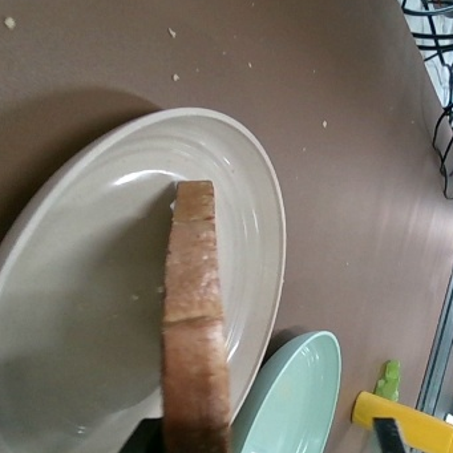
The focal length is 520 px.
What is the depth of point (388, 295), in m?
0.75
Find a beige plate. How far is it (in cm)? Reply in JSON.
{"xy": [60, 359], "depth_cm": 20.5}
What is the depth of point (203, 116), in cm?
21.7
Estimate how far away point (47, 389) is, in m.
0.20
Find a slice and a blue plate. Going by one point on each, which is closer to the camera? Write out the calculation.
Slice: at (195, 373), depth ≈ 13.8 cm
Blue plate: at (280, 427), depth ≈ 45.6 cm
Compare the depths: 13.8 < 45.6
Answer: slice
